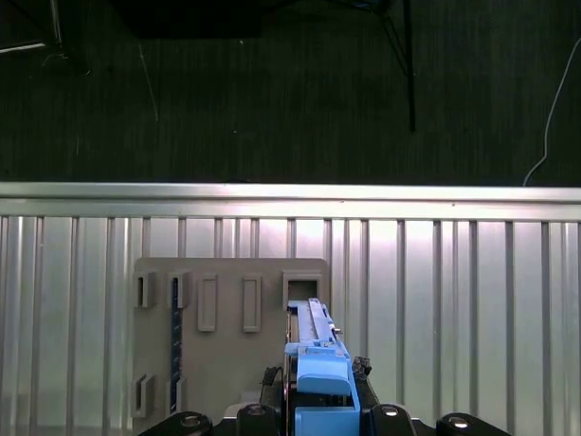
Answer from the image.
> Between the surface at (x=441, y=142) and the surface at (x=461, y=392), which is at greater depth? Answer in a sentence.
In terms of distance to the camera, between the surface at (x=441, y=142) and the surface at (x=461, y=392) the larger belongs to the surface at (x=441, y=142).
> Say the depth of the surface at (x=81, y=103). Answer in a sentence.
Measured from the camera, the surface at (x=81, y=103) is 1228 mm away.
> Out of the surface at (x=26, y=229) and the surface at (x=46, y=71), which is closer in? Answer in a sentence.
Of the surface at (x=26, y=229) and the surface at (x=46, y=71), the shallower in depth is the surface at (x=26, y=229).
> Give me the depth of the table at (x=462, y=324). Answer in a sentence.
The table at (x=462, y=324) appears at a camera distance of 400 mm.
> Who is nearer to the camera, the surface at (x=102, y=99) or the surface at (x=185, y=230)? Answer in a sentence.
Of the surface at (x=102, y=99) and the surface at (x=185, y=230), the lower depth value goes to the surface at (x=185, y=230).
